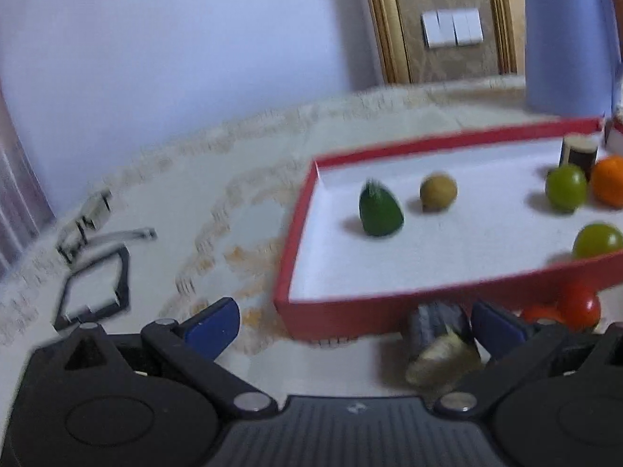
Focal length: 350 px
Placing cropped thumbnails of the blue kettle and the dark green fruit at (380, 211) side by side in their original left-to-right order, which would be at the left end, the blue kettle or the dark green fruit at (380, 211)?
The dark green fruit

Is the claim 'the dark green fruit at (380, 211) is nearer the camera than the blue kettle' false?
No

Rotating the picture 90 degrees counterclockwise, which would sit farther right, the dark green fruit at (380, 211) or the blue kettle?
The dark green fruit

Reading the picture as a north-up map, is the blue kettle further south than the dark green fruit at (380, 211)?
No

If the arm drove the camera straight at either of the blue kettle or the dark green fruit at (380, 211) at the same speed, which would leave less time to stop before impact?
The dark green fruit

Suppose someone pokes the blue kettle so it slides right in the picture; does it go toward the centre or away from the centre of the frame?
Away from the centre

